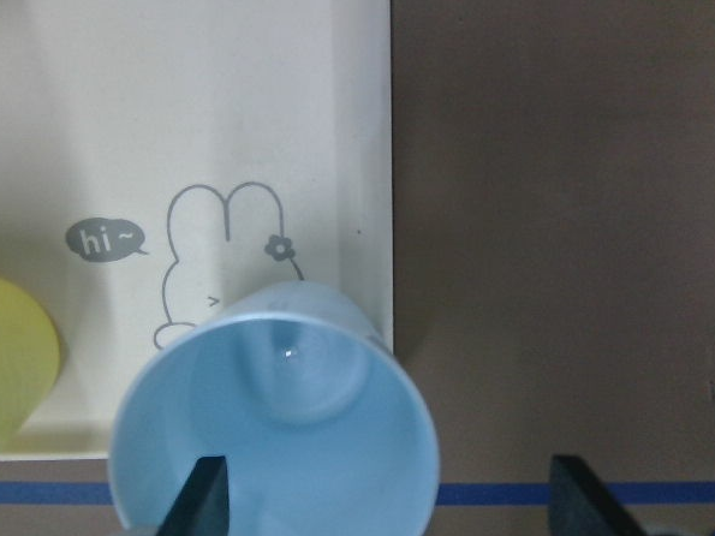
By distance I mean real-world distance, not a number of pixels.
<question>From the spot at pixel (500, 478), how far is the spot at pixel (624, 83)? Round it.</question>
<answer>16 cm.</answer>
<question>Please estimate how far the spot at pixel (262, 164) lies from the spot at pixel (103, 147). Round it.</question>
<answer>6 cm.</answer>
<question>The spot at pixel (69, 3) is less than 10 cm from camera, true?</question>
<answer>No.</answer>
<question>Judge whether the spot at pixel (262, 164) lies more than 40 cm away from the camera.</question>
<answer>No.</answer>
<question>From this vantage point, how far off is the spot at pixel (680, 280)? Round it.</question>
<answer>21 cm.</answer>
<question>Pick the nearer of the spot at pixel (500, 478) and the spot at pixel (103, 147).</question>
<answer>The spot at pixel (103, 147).</answer>
